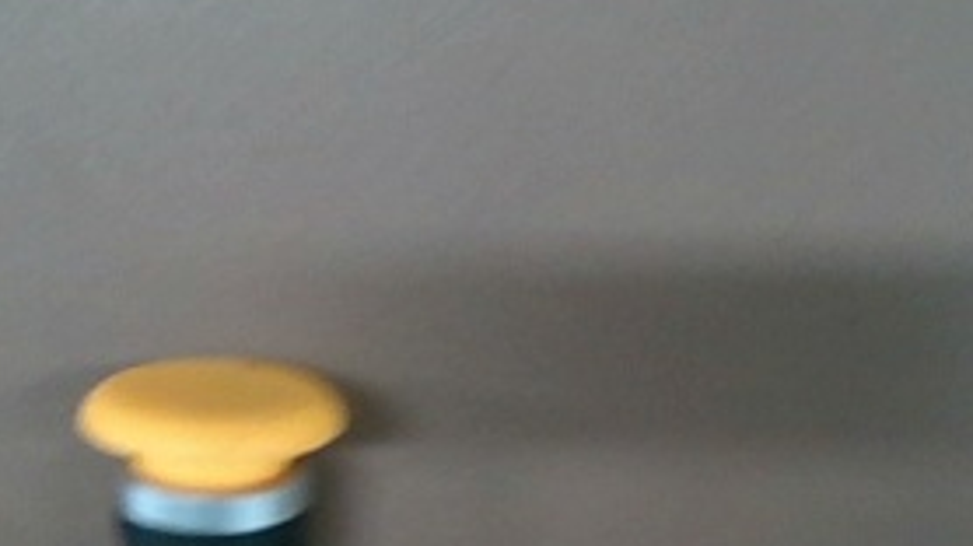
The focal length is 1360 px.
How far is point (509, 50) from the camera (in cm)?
20.8
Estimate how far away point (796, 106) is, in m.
0.206
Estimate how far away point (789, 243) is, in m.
0.211
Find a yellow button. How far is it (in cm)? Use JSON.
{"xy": [197, 425], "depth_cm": 19.8}
